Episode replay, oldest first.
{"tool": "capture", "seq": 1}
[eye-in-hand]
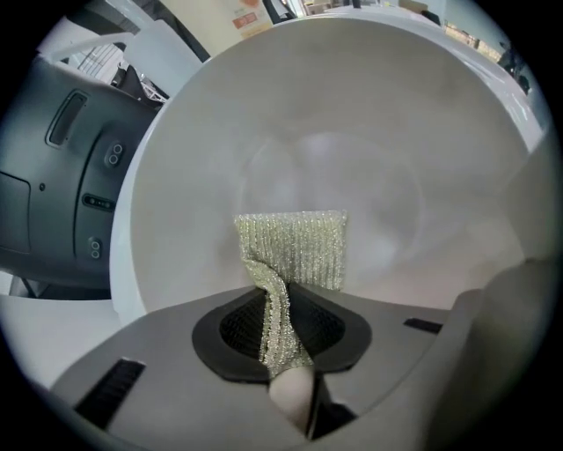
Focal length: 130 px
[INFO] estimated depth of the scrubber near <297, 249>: 12cm
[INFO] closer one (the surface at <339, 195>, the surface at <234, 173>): The surface at <339, 195>
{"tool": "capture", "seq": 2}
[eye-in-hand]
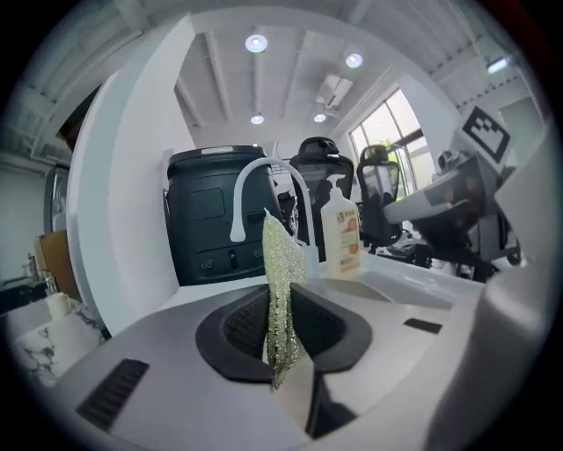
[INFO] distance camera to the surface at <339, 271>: 35cm
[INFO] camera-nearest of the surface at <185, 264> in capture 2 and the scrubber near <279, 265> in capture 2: The scrubber near <279, 265> in capture 2
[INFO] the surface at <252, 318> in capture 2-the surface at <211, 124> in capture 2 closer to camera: The surface at <252, 318> in capture 2
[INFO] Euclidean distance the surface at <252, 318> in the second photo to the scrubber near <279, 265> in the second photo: 5cm
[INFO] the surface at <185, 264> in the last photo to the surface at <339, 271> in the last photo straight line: 59cm
